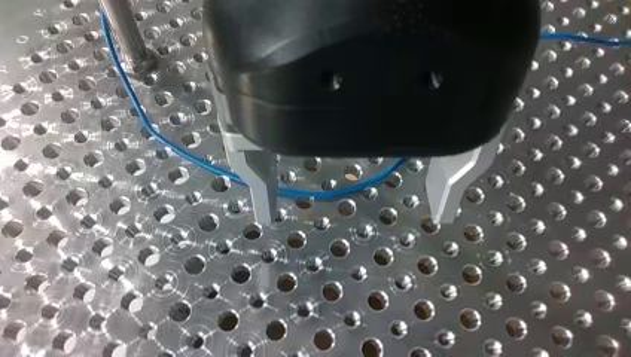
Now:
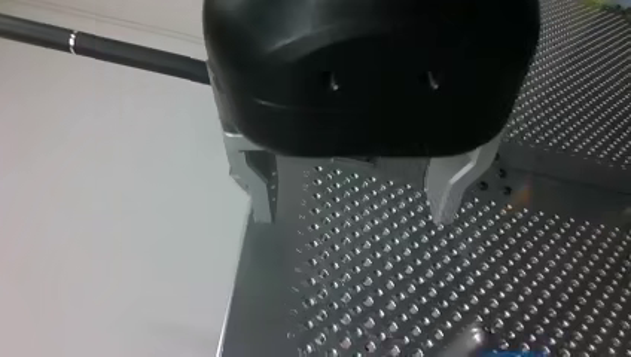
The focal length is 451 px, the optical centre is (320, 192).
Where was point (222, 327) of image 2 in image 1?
out of view
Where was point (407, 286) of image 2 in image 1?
out of view
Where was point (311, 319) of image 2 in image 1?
out of view
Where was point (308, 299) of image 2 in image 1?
out of view
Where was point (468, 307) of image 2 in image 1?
out of view
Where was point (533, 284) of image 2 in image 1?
out of view
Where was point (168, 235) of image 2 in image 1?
out of view
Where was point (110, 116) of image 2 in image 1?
out of view
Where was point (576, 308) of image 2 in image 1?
out of view
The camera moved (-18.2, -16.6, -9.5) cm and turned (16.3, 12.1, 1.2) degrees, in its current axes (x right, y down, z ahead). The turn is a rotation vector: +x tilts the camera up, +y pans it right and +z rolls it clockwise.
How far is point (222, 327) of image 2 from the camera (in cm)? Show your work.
Same point in image 1: out of view, so can't triangulate
Depth ≈ 34.2 cm
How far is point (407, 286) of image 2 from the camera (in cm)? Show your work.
Same point in image 1: out of view, so can't triangulate
Depth ≈ 40.5 cm
